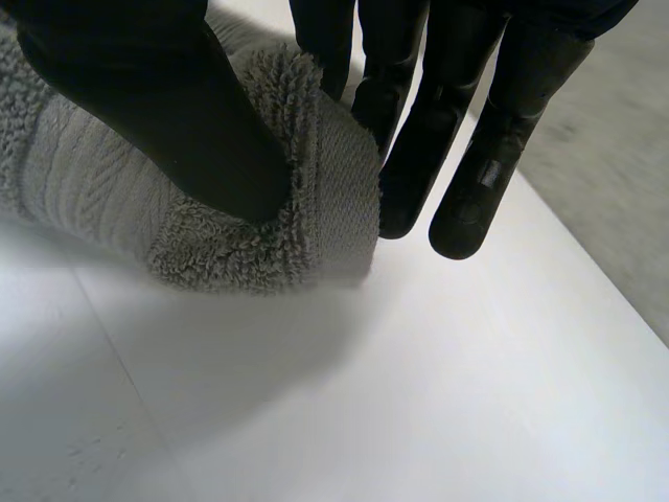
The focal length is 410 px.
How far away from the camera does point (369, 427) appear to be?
267mm

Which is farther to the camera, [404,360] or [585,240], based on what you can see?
[585,240]

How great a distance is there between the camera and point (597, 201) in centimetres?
50.6

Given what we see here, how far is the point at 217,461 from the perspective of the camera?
0.218m

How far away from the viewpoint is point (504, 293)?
1.255 feet

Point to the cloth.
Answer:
(243, 258)

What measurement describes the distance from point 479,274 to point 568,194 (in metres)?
0.240

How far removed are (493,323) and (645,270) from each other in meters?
0.280

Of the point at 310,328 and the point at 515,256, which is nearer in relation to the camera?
the point at 310,328

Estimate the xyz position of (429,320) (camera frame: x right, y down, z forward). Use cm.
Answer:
(7.9, 5.8, 33.0)

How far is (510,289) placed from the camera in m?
0.390

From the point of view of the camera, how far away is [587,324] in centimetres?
41.4

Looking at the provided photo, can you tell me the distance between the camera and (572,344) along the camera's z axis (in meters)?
0.383

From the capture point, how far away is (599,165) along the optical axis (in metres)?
0.496

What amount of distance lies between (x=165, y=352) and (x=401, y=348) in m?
0.165

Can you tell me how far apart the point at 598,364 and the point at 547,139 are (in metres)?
0.286

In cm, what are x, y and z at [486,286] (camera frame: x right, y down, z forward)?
(14.2, 3.5, 37.6)
